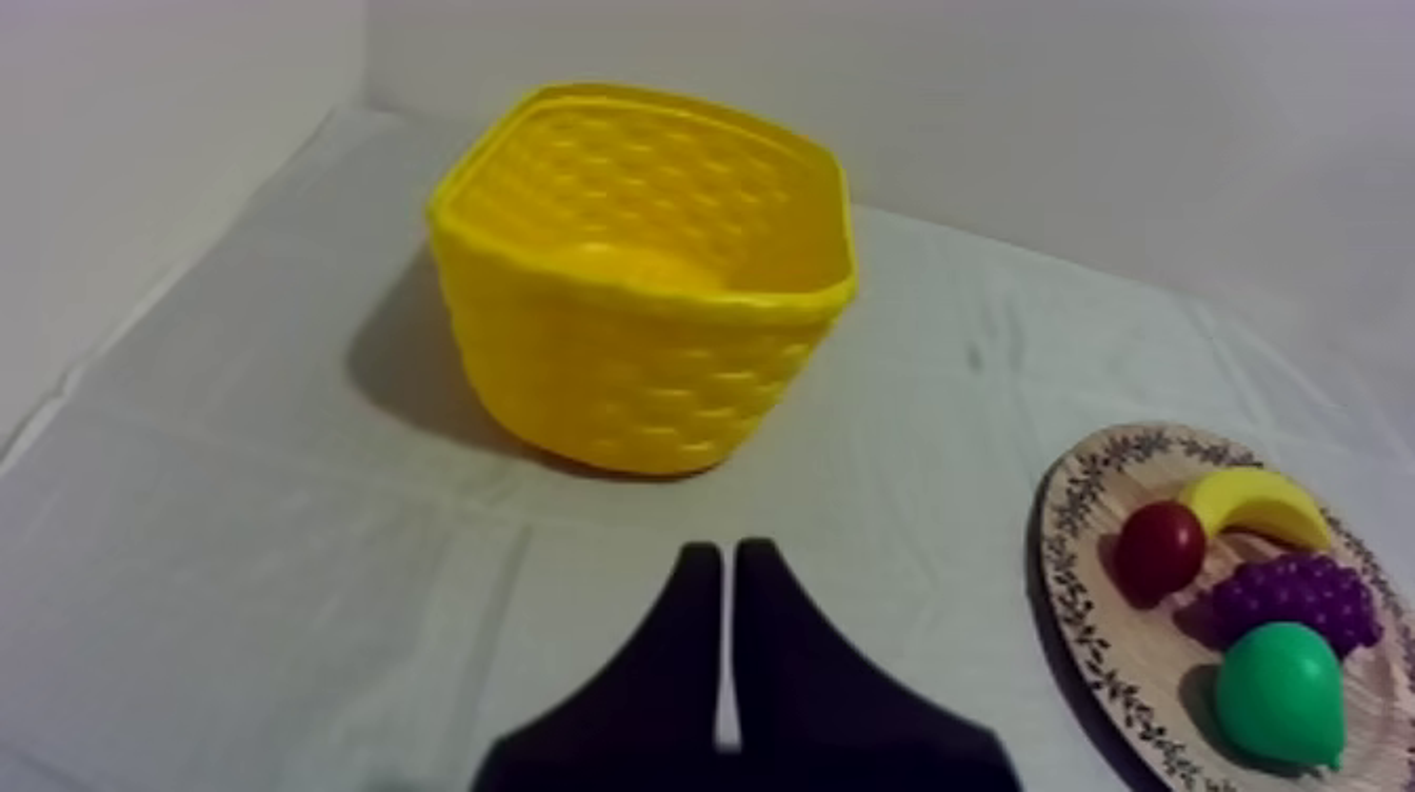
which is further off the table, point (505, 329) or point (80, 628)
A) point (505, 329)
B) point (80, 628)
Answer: A
